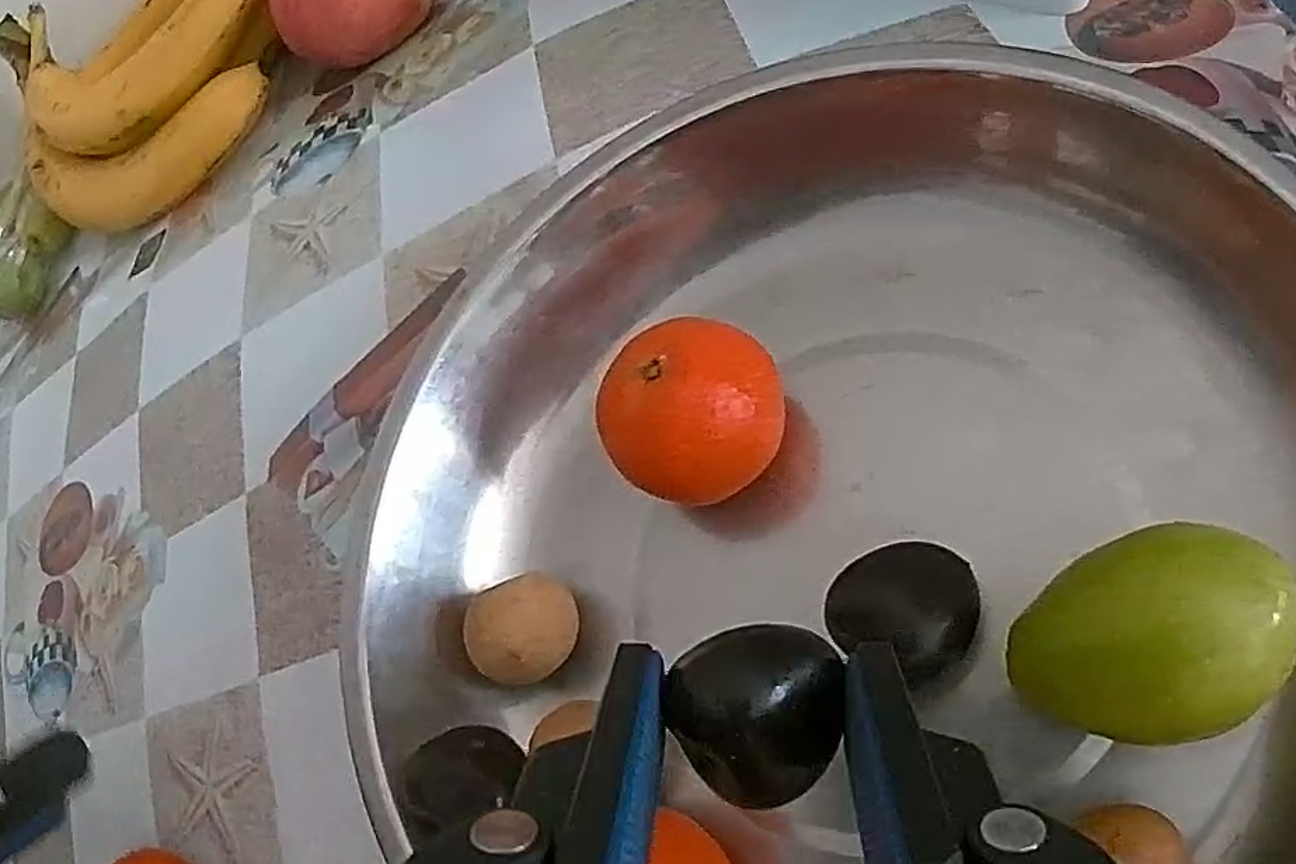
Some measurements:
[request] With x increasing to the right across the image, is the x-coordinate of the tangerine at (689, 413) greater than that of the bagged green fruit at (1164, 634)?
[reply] No
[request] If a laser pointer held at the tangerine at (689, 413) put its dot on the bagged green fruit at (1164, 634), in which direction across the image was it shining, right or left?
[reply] Right
